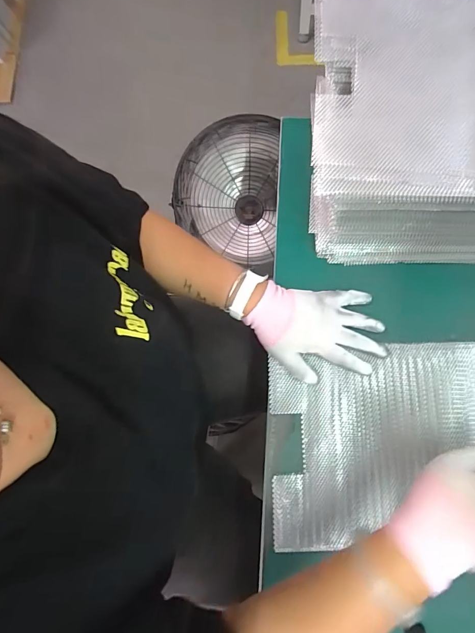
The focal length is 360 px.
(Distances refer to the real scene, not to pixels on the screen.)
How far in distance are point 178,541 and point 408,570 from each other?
378 mm

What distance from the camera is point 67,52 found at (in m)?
1.792

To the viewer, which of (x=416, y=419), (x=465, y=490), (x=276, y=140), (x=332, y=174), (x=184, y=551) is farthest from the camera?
(x=276, y=140)

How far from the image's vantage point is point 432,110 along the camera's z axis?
386 millimetres

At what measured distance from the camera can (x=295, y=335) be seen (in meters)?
0.456

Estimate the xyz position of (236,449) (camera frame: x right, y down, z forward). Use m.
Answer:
(0.004, 0.374, 0.996)

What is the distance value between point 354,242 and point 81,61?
1.978 metres

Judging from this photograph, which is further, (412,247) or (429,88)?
(412,247)

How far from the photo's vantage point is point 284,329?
18.01 inches

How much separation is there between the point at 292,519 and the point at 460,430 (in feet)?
0.780

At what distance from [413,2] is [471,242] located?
0.286m

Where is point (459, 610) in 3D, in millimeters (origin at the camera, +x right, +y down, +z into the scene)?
(261, 344, 388)

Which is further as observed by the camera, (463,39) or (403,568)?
(463,39)

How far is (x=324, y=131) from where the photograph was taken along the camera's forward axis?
382mm

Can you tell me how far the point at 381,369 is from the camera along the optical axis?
459 mm

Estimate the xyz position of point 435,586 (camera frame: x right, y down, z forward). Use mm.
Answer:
(162, 220, 272)

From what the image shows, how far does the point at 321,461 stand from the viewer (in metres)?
0.440

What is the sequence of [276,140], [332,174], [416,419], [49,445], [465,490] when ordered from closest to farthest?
[49,445], [465,490], [332,174], [416,419], [276,140]

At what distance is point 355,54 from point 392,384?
15.62 inches

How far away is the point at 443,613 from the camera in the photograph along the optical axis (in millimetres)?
388

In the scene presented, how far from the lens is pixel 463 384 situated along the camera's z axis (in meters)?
0.436

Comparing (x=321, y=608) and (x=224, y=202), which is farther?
(x=224, y=202)

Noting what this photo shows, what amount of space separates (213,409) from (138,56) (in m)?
1.867
